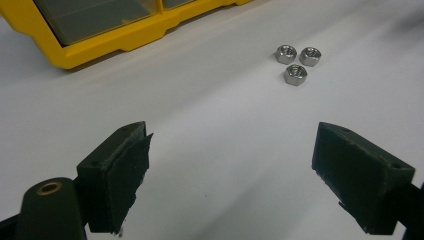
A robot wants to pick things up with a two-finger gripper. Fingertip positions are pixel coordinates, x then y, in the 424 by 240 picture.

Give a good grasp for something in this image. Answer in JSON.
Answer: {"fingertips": [[295, 46], [325, 72]]}

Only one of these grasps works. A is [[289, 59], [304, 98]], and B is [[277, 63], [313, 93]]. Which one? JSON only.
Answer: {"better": "B", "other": "blocked"}

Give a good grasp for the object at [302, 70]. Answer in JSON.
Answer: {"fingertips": [[274, 71], [313, 84]]}

